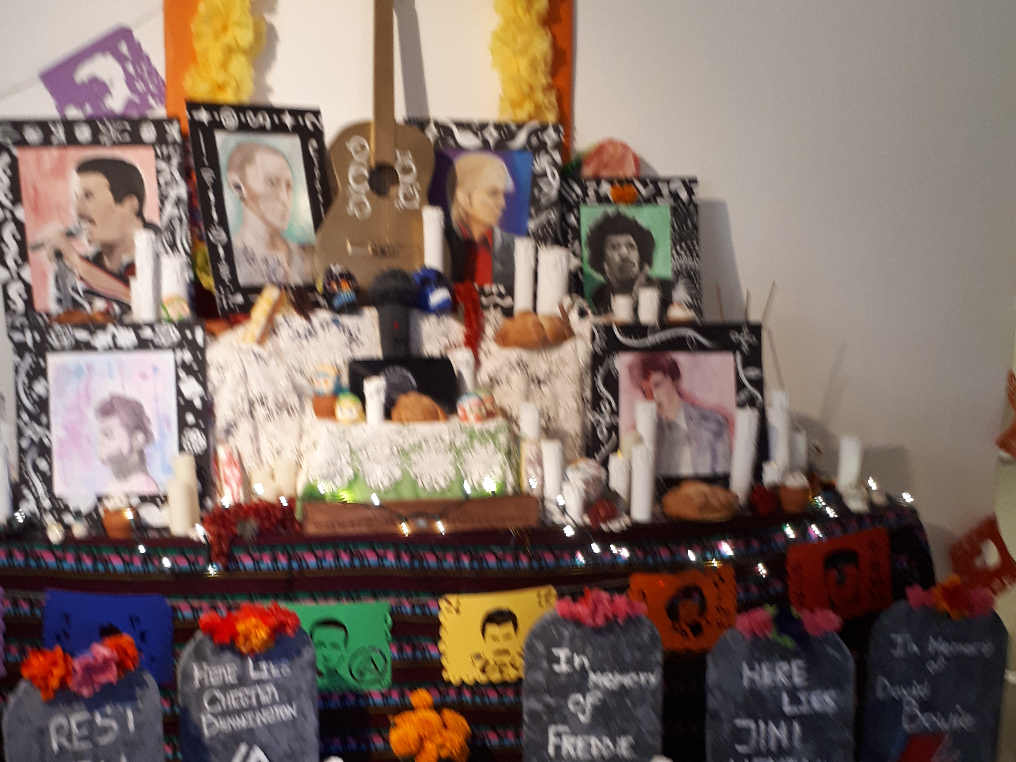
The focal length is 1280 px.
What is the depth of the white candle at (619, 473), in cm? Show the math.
Edges: (615, 452), (629, 502)
Real size ≈ 13.8 cm
Size in pixels = √((629 − 615)² + (502 − 452)²) = 52 px
Depth = focal length × real size ÷ size in pixels = 1280 × 13.8 ÷ 52 = 339.7 cm
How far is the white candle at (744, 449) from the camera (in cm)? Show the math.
Edges: (749, 406), (741, 504)
Real size ≈ 25.7 cm
Size in pixels = √((749 − 741)² + (504 − 406)²) = 98 px
Depth = focal length × real size ÷ size in pixels = 1280 × 25.7 ÷ 98 = 335.7 cm
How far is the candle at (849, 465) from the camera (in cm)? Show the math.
Edges: (846, 433), (841, 491)
Real size ≈ 15.3 cm
Size in pixels = √((846 − 841)² + (491 − 433)²) = 58 px
Depth = focal length × real size ÷ size in pixels = 1280 × 15.3 ÷ 58 = 337.7 cm
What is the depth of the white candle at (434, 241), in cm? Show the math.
Edges: (432, 206), (435, 269)
Real size ≈ 16.7 cm
Size in pixels = √((435 − 432)² + (269 − 206)²) = 63 px
Depth = focal length × real size ÷ size in pixels = 1280 × 16.7 ÷ 63 = 339.3 cm
